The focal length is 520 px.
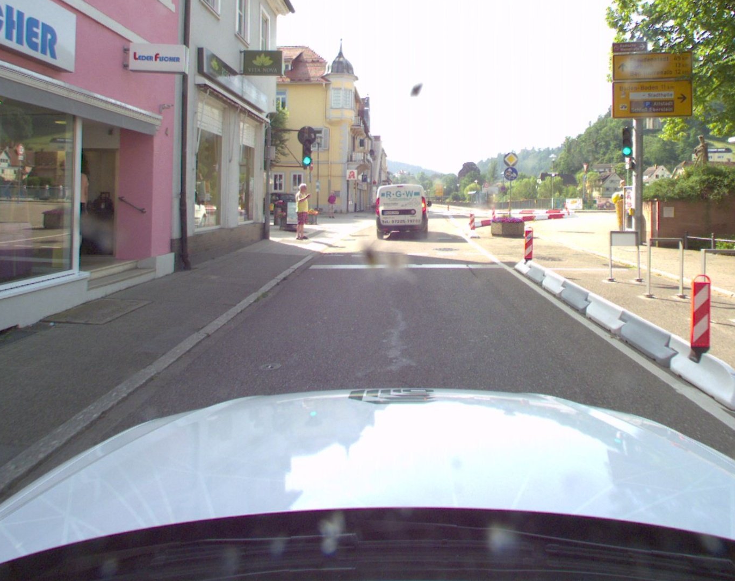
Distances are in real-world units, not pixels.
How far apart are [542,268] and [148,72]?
311 inches

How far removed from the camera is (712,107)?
16692 mm

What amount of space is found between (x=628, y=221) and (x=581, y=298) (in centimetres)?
1048

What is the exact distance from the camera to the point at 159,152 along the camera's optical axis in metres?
8.81

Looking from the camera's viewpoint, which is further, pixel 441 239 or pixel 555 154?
pixel 555 154

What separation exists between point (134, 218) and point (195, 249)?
5.97ft

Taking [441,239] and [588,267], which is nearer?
[588,267]

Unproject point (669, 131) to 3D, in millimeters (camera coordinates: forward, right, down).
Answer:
(16365, 10020, -5176)

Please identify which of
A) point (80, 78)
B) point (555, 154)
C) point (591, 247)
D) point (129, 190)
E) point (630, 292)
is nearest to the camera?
point (80, 78)

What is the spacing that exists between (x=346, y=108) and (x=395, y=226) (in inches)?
1010

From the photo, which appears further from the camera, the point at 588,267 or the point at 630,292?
the point at 588,267

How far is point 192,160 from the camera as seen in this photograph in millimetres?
10253

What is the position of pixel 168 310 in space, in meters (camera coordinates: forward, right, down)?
(6.77, -2.50, 0.20)

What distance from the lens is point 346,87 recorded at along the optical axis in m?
39.3

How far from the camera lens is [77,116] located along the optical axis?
6450 millimetres

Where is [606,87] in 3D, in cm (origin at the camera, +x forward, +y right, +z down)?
(1453, 711, -593)

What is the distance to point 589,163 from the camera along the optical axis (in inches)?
1478

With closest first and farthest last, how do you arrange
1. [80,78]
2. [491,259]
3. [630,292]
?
[80,78]
[630,292]
[491,259]

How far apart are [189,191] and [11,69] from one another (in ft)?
16.5

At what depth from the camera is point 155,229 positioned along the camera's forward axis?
351 inches

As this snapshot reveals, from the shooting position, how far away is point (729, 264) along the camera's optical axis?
11164mm

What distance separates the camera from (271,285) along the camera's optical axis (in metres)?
8.82

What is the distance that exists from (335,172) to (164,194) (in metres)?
32.6
